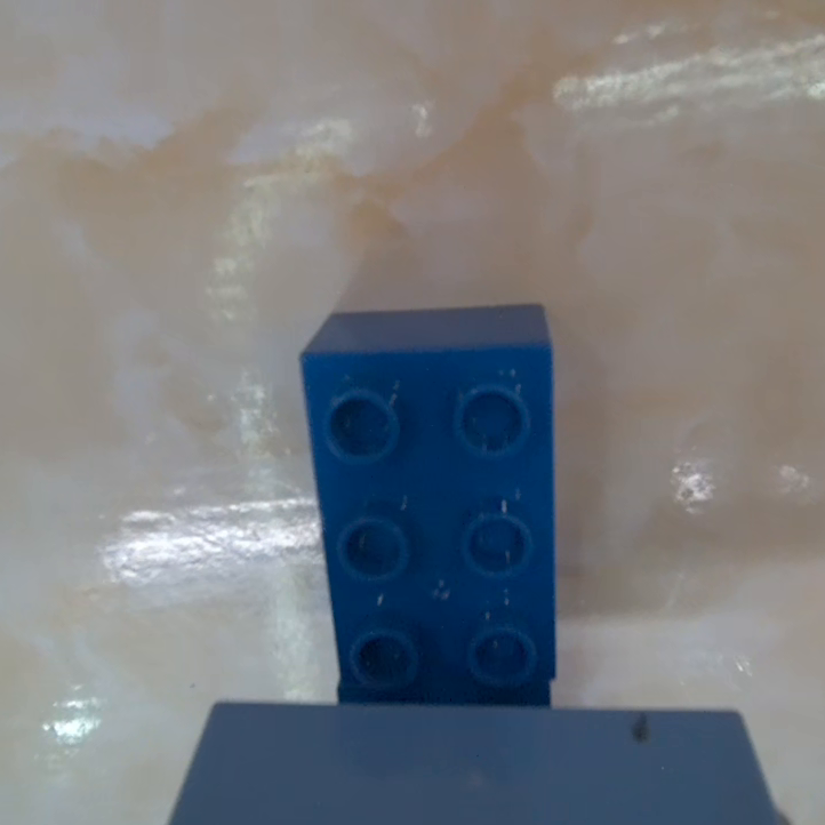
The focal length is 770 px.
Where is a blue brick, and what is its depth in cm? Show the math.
Position in the image: (425, 385)
Opposite edges: (321, 508), (553, 505)
Span in pixels = √((553 − 321)² + (508 − 505)²) = 232 px
True span ≈ 3.1 cm
Depth = focal length × true span ÷ span in pixels = 770 × 3.1 ÷ 232 = 10.3 cm
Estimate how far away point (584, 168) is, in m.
0.11
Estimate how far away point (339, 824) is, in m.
0.08
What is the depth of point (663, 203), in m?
0.11
